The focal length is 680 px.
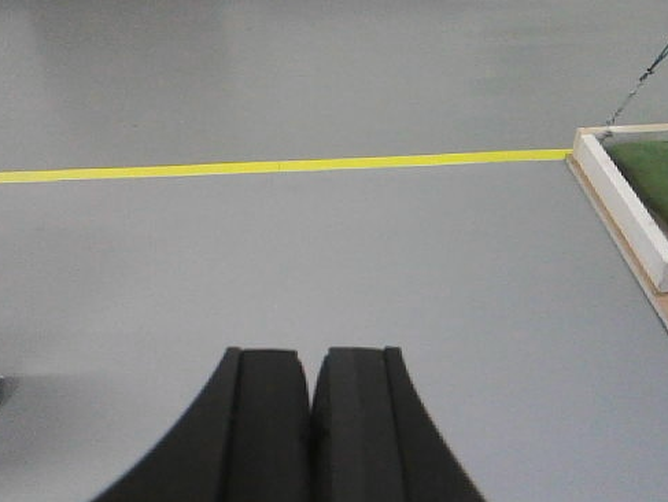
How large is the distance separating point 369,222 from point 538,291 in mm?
416

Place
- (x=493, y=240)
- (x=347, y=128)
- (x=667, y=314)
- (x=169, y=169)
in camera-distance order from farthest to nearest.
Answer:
(x=347, y=128)
(x=169, y=169)
(x=493, y=240)
(x=667, y=314)

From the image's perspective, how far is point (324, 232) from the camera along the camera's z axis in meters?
1.584

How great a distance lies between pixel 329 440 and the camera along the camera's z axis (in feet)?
0.336

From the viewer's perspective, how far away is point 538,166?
1.769m

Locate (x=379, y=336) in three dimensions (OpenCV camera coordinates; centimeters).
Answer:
(8.6, 16.5, 131.7)

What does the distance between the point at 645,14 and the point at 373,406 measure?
9.474 feet

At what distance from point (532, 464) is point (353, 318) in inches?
16.83

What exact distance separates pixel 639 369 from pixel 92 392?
0.981 m

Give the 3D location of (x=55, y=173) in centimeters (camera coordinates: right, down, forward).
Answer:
(-76.4, -21.3, 184.2)

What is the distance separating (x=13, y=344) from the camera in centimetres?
133.9

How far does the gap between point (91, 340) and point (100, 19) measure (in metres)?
1.914

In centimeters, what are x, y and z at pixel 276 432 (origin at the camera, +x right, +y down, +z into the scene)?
(-0.9, 2.8, 10.7)

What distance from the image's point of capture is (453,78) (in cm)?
220.9

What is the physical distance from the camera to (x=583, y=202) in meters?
1.641

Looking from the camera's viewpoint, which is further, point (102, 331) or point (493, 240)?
point (493, 240)

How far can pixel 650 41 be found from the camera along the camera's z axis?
7.820 ft

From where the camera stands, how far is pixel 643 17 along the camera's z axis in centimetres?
256.0

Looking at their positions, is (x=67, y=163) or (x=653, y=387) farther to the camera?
(x=67, y=163)

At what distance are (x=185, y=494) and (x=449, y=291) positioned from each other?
4.419ft

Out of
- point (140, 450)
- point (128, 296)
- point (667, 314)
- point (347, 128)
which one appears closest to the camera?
point (140, 450)

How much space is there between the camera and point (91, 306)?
55.67 inches
